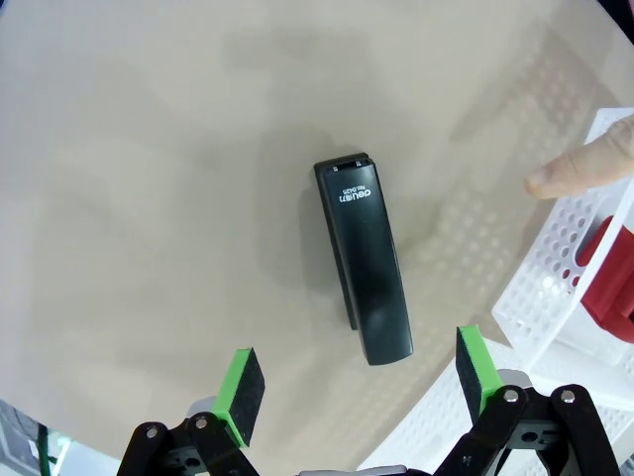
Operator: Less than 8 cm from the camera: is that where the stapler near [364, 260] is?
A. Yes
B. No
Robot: B
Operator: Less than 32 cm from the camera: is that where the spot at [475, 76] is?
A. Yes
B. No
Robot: A
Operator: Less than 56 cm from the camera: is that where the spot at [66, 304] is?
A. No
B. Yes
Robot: B
